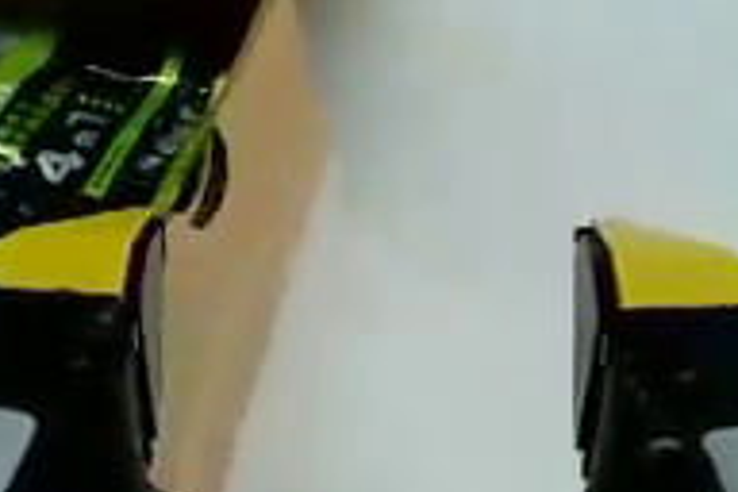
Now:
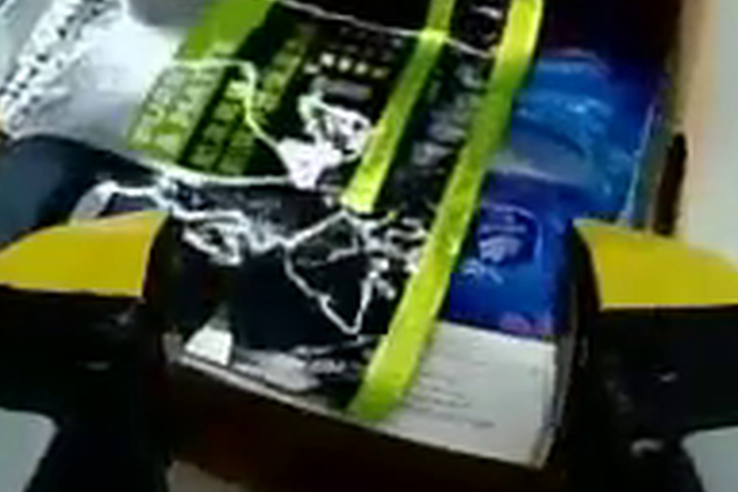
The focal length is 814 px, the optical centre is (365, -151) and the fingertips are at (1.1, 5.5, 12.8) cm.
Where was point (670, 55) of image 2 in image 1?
[225, 82]
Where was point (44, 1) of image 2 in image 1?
out of view
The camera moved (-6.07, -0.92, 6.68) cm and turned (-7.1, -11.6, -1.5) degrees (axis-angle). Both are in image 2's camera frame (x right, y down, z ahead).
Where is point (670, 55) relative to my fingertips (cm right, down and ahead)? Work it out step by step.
Same point in image 1: (225, 82)
Lens distortion: too large to triangulate
Depth by eye ≈ 18.1 cm
Right of the camera ≈ 7.3 cm
Down from the camera ≈ 4.9 cm
Offset = (right, down, depth) − fingertips = (7.3, 4.9, 18.1) − (1.1, 5.5, 12.8) = (6.2, -0.6, 5.3) cm
Would the fingertips close on that exact spot? no
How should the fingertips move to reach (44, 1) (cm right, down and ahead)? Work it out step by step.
Same point in image 1: out of view, so can't triangulate
Depth by eye ≈ 24.8 cm
Right of the camera ≈ -10.5 cm
Down from the camera ≈ 5.0 cm
Offset = (right, down, depth) − fingertips = (-10.5, 5.0, 24.8) − (1.1, 5.5, 12.8) = (-11.6, -0.5, 12.0) cm
Would the fingertips close on that exact spot? no
